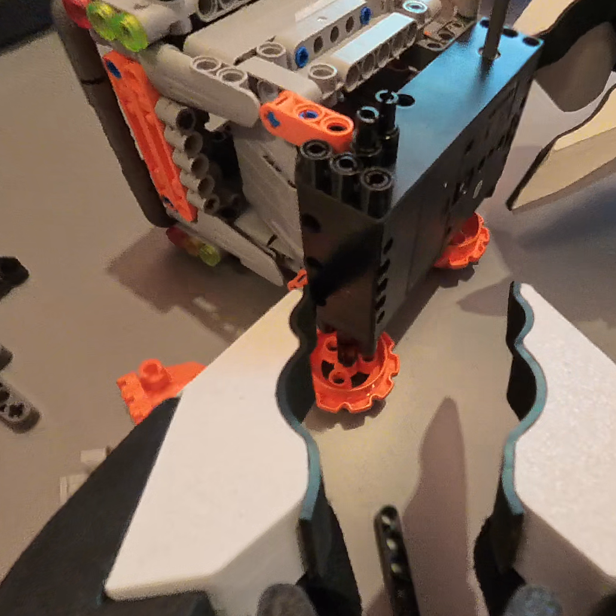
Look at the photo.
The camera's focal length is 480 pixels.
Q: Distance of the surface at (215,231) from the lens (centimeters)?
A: 18.7 centimeters
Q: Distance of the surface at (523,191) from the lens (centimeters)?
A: 16.4 centimeters
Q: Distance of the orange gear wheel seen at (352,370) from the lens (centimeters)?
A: 17.7 centimeters
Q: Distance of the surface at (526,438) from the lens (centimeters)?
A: 7.4 centimeters
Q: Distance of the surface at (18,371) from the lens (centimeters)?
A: 19.5 centimeters
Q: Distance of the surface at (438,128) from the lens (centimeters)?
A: 12.7 centimeters
